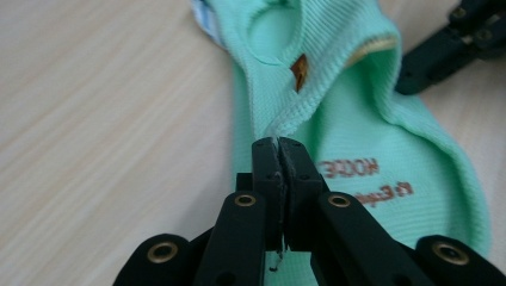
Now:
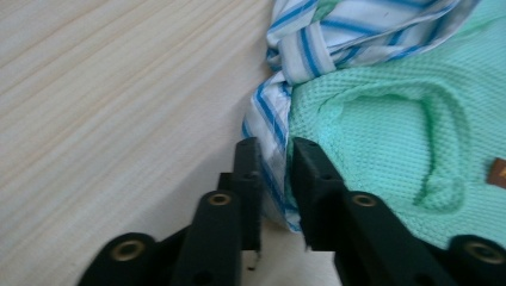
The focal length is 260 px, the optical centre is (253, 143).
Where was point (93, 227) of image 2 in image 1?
out of view
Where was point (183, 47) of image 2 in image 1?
[119, 135]
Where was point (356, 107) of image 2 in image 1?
hidden
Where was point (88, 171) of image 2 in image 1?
[37, 258]
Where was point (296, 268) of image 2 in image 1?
out of view
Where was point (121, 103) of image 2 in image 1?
[67, 192]
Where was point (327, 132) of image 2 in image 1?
hidden
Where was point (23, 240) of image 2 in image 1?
out of view
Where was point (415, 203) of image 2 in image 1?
hidden
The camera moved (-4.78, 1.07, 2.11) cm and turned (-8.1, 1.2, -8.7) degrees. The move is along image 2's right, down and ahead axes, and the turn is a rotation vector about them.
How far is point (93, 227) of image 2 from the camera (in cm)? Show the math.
In image 1: out of view, so can't triangulate
Depth ≈ 11.1 cm
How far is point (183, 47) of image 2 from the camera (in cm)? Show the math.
In image 1: (119, 135)
Lens distortion: small
Corrected for the turn = (119, 135) rotated by (8.1, -1.2, 8.7) degrees = (115, 76)
Shift in x = 115 - 183 = -68 px
Pixels from centre = 115 - 253 = -138 px
Depth = (focal length × move right - pixels from centre × move ahead) / shift = (260 × (-4.78) - (-138) × 2.11) / (-68) = (-1242.8 - (-291.18)) / (-68) = -951.62 / (-68) = 14.0 cm
